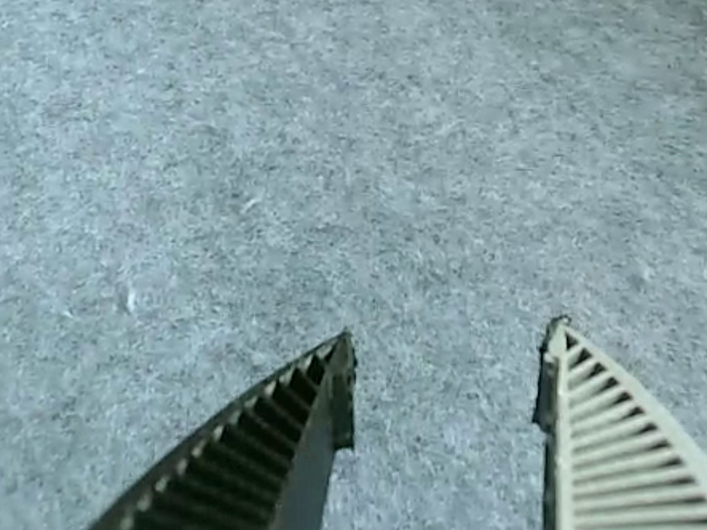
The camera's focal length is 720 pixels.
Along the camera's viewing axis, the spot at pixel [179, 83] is 27.7 centimeters out.
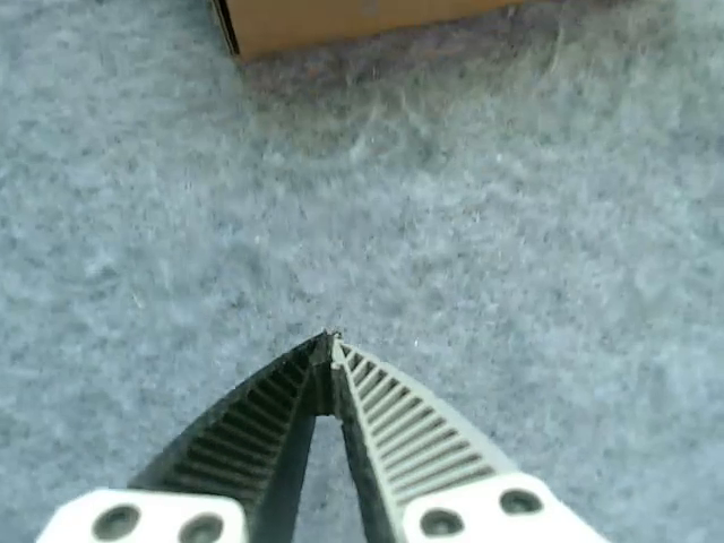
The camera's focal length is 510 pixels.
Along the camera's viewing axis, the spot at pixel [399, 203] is 15.0 centimeters out.
